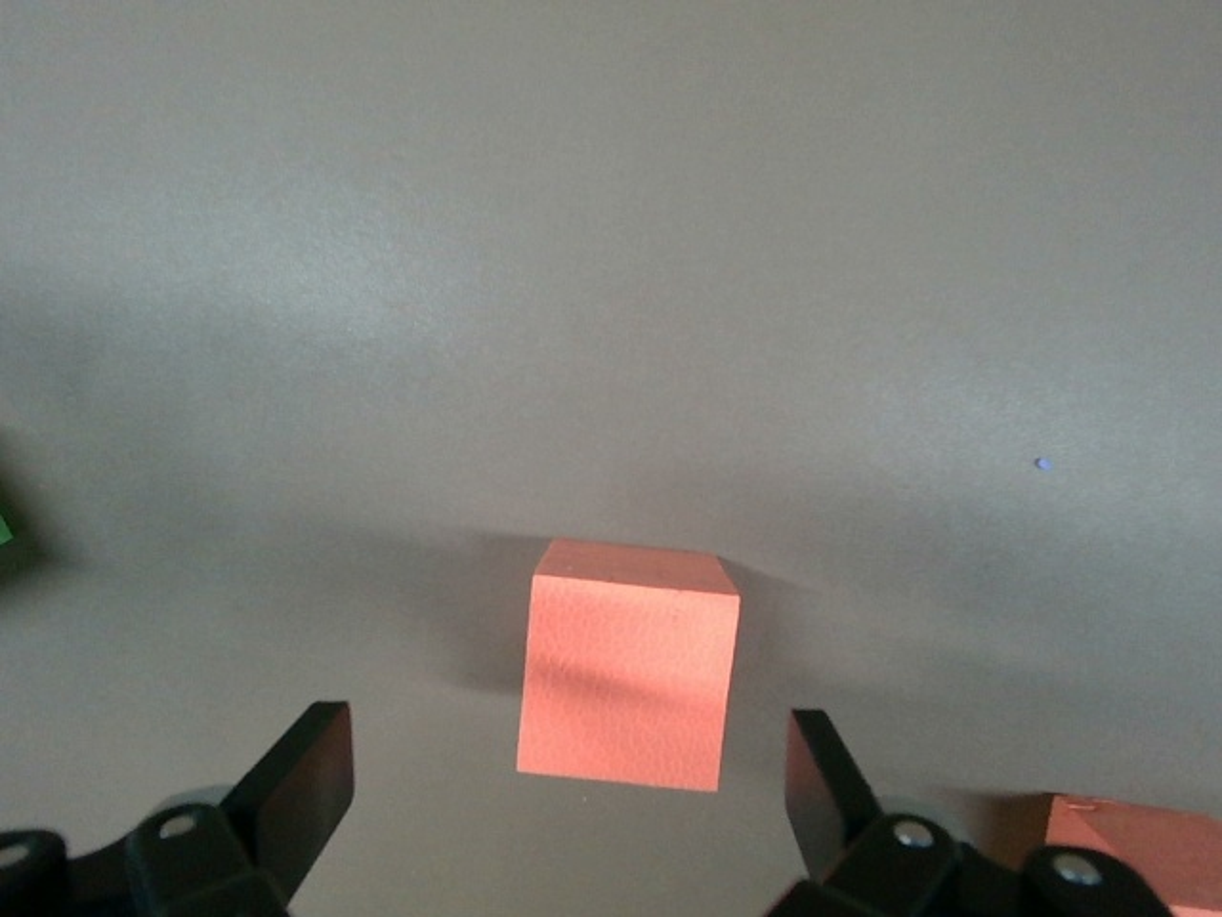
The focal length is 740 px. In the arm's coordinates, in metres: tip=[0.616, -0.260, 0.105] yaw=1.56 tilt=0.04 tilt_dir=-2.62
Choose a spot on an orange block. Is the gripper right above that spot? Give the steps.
Orange block: pixel (634, 625)
Spot straight below the gripper: (585, 673)
Offset right in the picture ≈ 0.014 m
Offset up in the picture ≈ 0.014 m
Picture right, in the arm's axes = (cos(yaw), sin(yaw)) = (cos(1.56), sin(1.56)) = (0.011, 1.000)
Picture up, in the arm's axes = (-sin(yaw), cos(yaw)) = (-1.000, 0.011)
Move = offset right × picture right + offset up × picture up = 0.014 × (0.011, 1.000) + 0.014 × (-1.000, 0.011) = (-0.014, 0.014) m
New position = tip + move = (0.616, -0.260) + (-0.014, 0.014) = (0.602, -0.246) m
Distance to move = √((-0.014)² + 0.014²) = 0.01980 m
Lined up (within 0.02 m)? 0.01980 < 0.02, so yes
